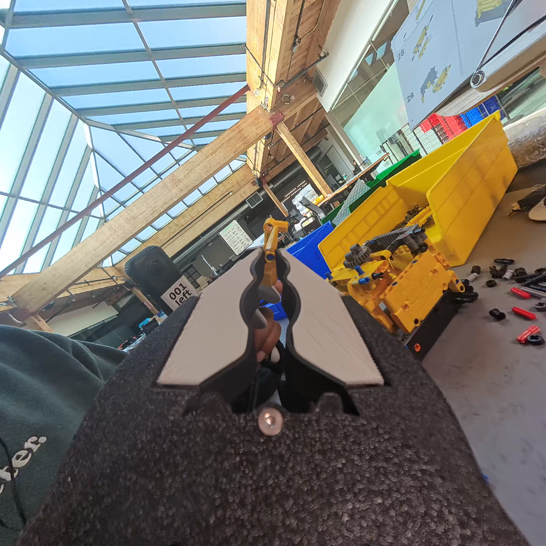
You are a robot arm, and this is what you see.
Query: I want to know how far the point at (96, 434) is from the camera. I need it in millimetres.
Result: Close to 53 millimetres.
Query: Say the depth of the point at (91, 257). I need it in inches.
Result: I'd say 189.4 inches.
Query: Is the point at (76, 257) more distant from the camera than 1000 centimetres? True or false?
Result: false
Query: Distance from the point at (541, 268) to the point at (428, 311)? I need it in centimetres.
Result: Around 10.4 centimetres, point to point.
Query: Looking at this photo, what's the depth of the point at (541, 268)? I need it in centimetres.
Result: About 19.9 centimetres from the camera.
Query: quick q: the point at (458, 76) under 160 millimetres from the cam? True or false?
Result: false
